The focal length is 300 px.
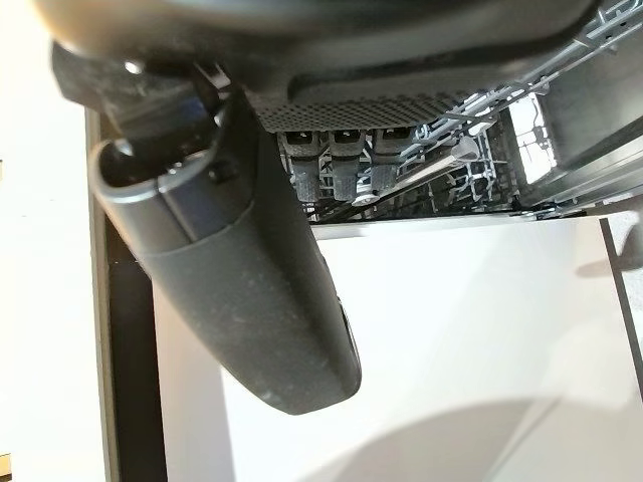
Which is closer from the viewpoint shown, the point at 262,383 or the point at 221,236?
the point at 221,236

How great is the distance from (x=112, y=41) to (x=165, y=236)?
1.14 inches

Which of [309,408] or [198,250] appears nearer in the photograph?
[198,250]

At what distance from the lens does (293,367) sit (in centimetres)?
7.7

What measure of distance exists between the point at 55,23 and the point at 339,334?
7.9 cm

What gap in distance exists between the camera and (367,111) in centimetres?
7.7

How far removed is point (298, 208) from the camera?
0.068m

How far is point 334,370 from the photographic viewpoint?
0.273ft

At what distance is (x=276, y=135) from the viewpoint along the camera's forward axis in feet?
0.393

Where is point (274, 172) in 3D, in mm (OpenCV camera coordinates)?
(-9, -15, 60)

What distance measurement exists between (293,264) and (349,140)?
0.286ft

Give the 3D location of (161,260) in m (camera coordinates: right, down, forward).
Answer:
(-0.029, 0.002, 0.055)

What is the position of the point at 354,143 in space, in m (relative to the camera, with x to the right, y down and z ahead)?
(0.014, -0.047, 0.134)

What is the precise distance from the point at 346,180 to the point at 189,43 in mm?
130

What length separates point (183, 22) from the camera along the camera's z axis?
4.2cm

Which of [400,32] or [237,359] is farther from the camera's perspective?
[237,359]

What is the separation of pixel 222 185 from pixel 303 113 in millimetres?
37

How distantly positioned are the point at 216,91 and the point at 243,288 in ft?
0.116

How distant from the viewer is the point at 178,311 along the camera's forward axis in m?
0.065

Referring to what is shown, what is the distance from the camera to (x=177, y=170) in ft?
0.158

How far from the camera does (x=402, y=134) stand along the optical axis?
12.9 centimetres
